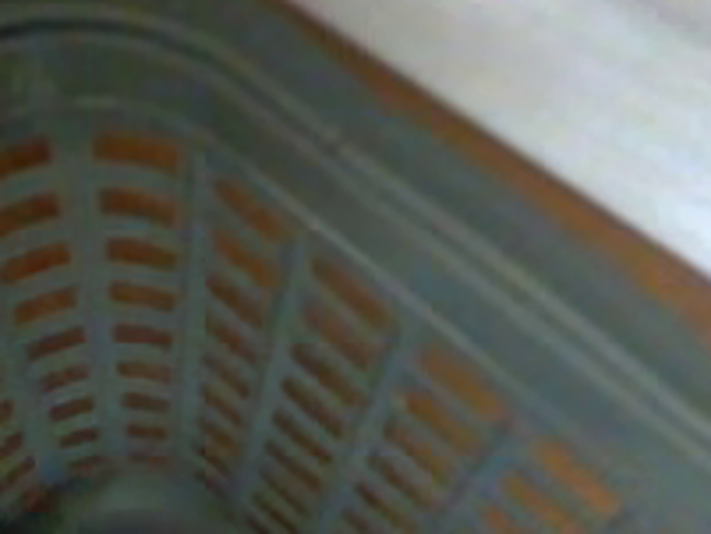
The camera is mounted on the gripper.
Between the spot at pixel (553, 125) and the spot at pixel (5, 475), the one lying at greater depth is the spot at pixel (553, 125).
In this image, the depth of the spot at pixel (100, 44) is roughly 27.5 cm.
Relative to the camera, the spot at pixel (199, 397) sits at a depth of 39.7 cm.
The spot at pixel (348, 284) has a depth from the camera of 29.0 cm.
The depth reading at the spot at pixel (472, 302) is 26.4 cm.
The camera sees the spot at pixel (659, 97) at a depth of 54.1 cm.
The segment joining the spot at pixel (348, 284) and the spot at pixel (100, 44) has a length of 8.3 cm.
